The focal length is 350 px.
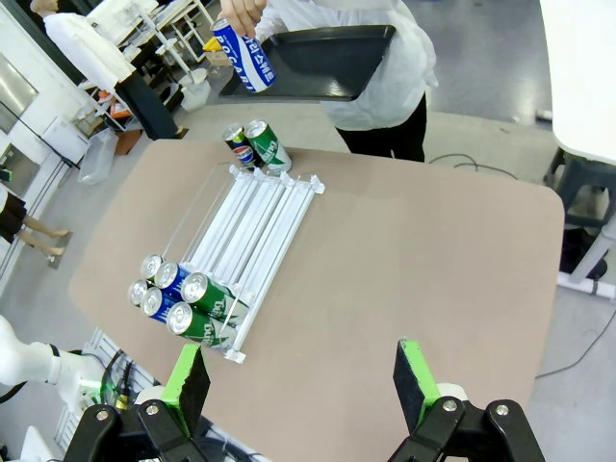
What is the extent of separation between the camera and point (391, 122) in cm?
87.8

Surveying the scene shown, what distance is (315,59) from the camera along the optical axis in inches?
24.85

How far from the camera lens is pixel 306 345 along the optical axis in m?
0.565

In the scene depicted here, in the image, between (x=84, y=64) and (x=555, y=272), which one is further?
(x=84, y=64)

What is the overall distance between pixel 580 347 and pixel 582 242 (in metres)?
0.437

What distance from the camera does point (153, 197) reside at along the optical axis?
3.041 feet

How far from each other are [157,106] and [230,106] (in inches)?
23.21

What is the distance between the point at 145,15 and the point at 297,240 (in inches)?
105.57

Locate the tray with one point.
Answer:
(312, 63)

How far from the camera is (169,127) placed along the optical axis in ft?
8.167

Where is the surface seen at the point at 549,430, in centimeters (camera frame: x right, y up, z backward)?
(92.2, -73.2, -97.2)

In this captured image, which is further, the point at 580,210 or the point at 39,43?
the point at 39,43

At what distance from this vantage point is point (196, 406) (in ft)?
0.448

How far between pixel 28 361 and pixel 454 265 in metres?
0.979

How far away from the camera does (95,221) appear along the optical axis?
2.617 m

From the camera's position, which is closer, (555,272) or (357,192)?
(555,272)

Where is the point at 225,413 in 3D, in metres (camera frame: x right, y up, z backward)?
(-0.147, -0.306, -0.557)

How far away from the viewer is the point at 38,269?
2.788m
